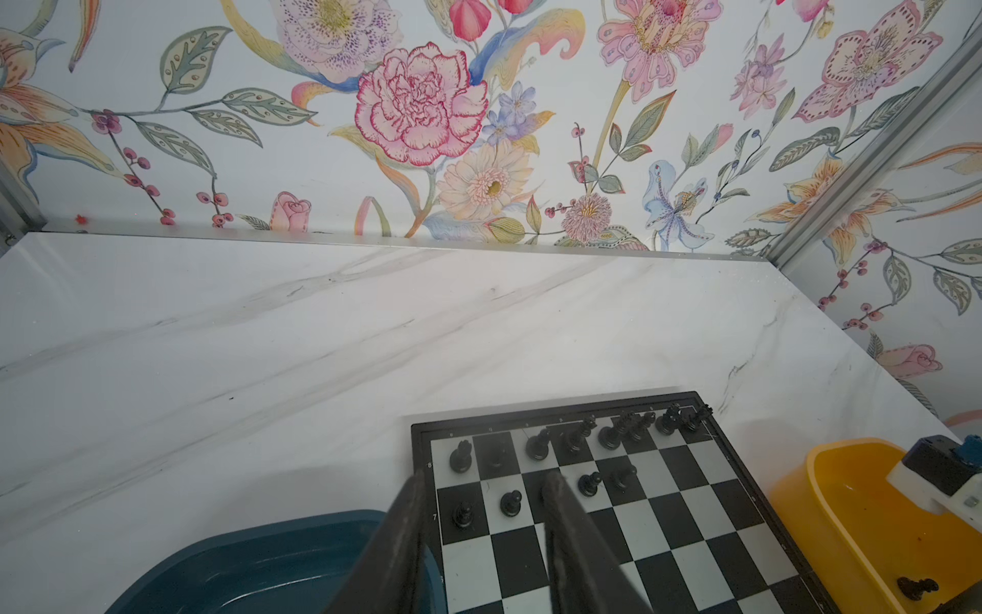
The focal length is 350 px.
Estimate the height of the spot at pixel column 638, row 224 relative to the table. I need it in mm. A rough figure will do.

About 26 mm

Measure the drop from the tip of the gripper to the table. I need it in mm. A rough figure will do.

About 209 mm

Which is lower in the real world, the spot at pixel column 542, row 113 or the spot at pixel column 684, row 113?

The spot at pixel column 542, row 113

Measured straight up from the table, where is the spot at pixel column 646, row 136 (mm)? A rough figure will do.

About 164 mm

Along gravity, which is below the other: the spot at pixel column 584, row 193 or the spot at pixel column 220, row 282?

The spot at pixel column 220, row 282

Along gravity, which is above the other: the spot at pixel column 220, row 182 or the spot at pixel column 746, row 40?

The spot at pixel column 746, row 40

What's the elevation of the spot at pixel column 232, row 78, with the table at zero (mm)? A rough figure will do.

About 157 mm

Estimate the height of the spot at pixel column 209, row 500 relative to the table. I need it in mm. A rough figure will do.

About 0 mm

